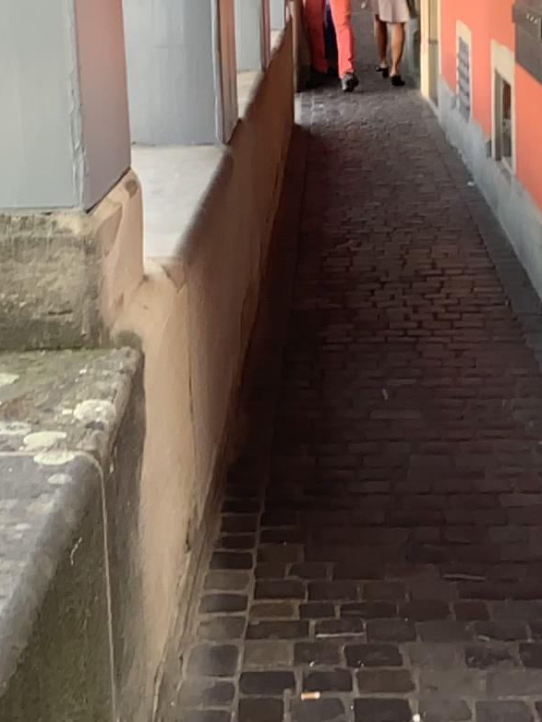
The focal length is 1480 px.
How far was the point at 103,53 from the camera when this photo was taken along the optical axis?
93.0 inches

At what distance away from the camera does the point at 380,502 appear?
139 inches

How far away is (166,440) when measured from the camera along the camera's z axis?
9.18ft

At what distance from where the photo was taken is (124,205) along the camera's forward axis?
269 centimetres

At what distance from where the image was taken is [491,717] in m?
2.62

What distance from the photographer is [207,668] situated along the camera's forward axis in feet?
9.12

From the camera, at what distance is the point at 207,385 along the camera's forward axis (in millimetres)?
3968

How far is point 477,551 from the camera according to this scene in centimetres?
326
